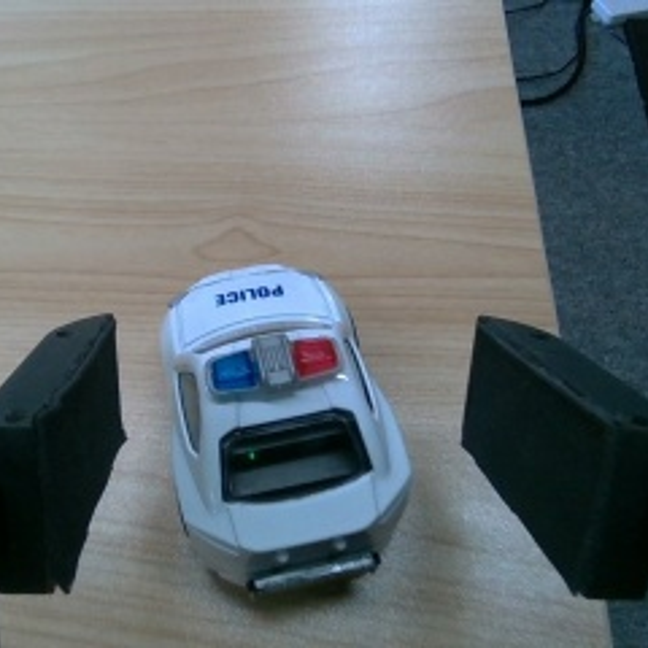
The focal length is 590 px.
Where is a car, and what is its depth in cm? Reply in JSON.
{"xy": [287, 444], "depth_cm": 9.4}
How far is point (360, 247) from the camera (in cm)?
15.1
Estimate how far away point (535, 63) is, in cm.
109.8
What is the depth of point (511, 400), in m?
0.086
